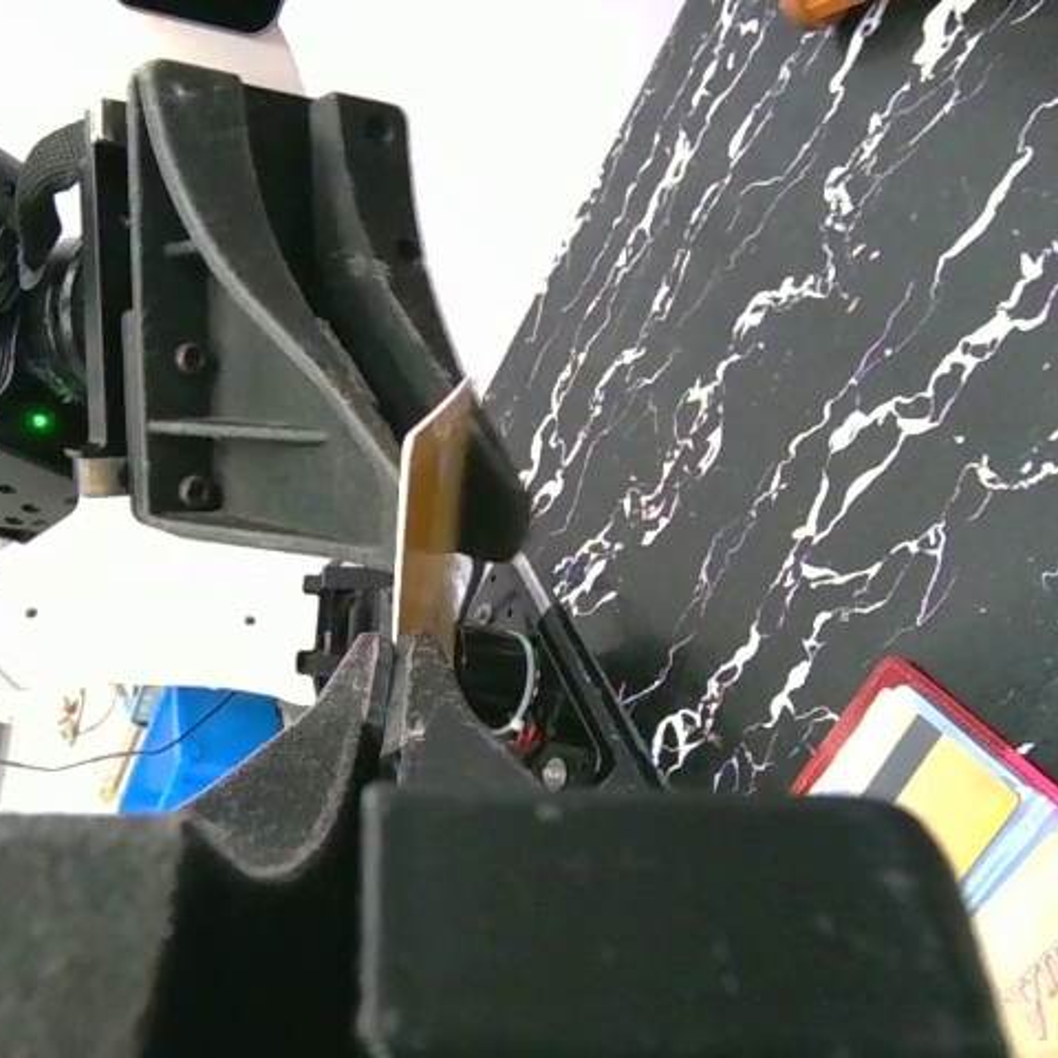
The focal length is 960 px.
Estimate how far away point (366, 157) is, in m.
0.218
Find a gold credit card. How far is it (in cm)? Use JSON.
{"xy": [907, 765], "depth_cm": 34.7}
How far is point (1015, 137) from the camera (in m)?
0.386
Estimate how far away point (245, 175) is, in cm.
20.1
